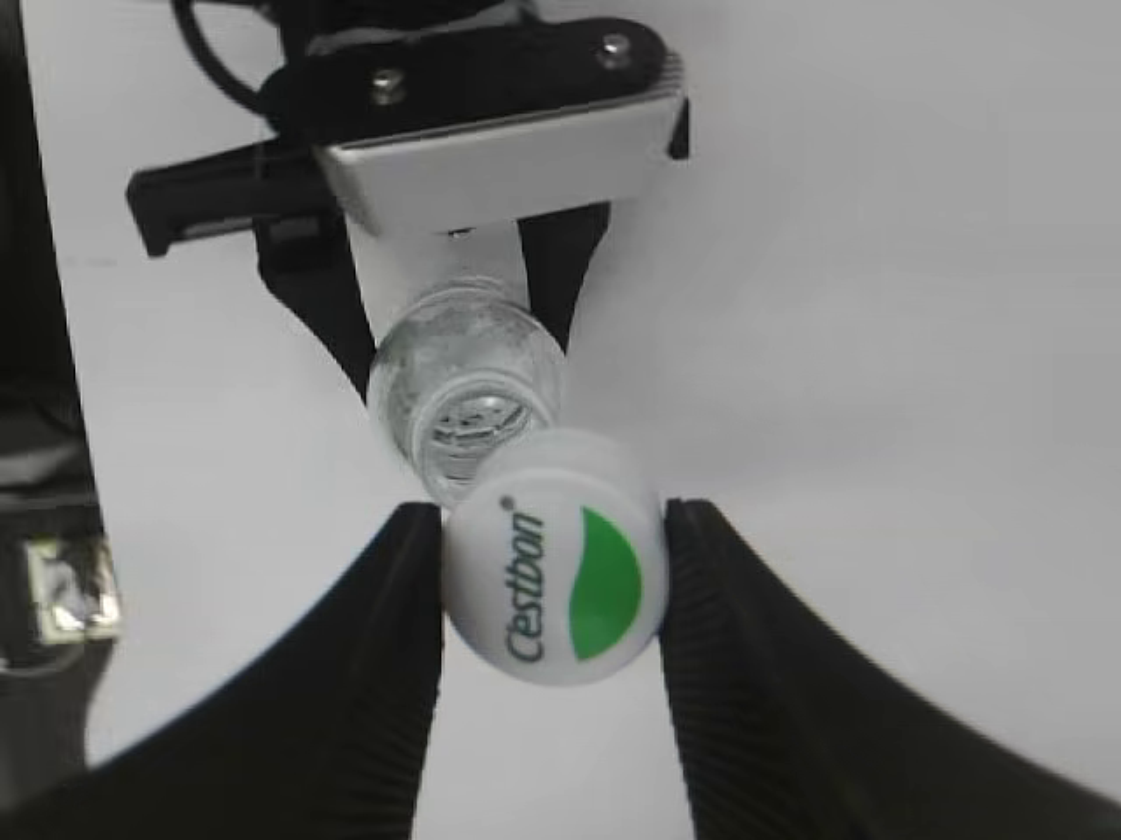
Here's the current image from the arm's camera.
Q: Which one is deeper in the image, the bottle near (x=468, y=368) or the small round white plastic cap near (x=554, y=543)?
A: The more distant is the bottle.
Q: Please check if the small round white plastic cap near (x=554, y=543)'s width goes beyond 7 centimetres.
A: no
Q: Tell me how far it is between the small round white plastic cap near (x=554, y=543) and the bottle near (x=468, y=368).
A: About 12.3 centimetres.
